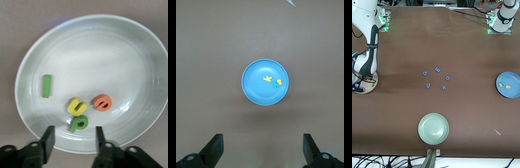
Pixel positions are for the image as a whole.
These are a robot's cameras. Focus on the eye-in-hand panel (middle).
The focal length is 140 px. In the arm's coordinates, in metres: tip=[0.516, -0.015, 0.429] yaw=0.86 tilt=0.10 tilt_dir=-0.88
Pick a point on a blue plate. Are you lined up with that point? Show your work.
Blue plate: pixel (254, 91)
Where the gripper would land: (271, 81)
Gap right in the image ≈ -0.076 m
Gap up in the image ≈ -0.042 m
Image right, in the arm's axes = (cos(yaw), sin(yaw)) = (cos(0.86), sin(0.86)) = (0.652, 0.758)
Image up, in the arm's axes = (-sin(yaw), cos(yaw)) = (-0.758, 0.652)
Move = gap right × image right + gap up × image up = -0.076 × (0.652, 0.758) + (-0.042) × (-0.758, 0.652) = (-0.018, -0.085) m
Target = tip + move = (0.516, -0.015) + (-0.018, -0.085) = (0.498, -0.100) m
Length of the move = √((-0.018)² + (-0.085)²) = 0.087 m
Lined up (within 0.02 m)? 0.087 ≥ 0.02, so no
